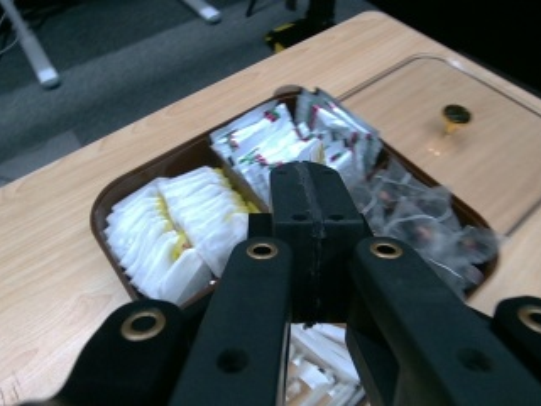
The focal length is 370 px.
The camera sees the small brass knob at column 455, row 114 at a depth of 40.4 cm.
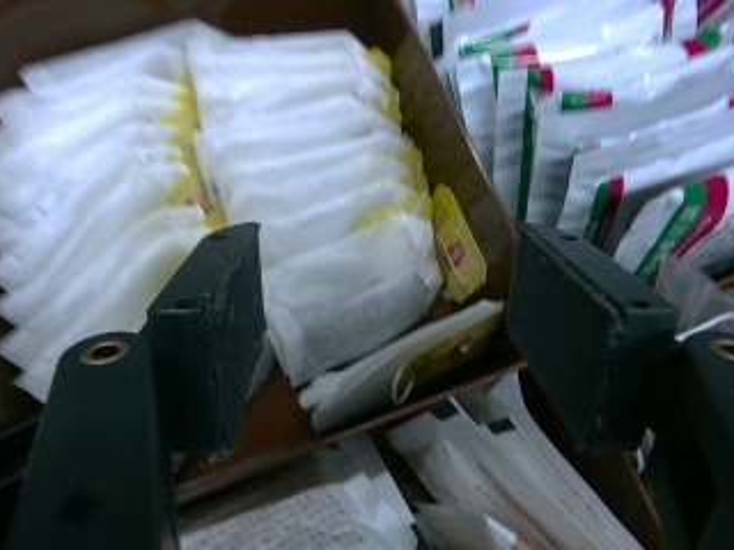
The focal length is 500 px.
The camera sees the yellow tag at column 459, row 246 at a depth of 14.8 cm.
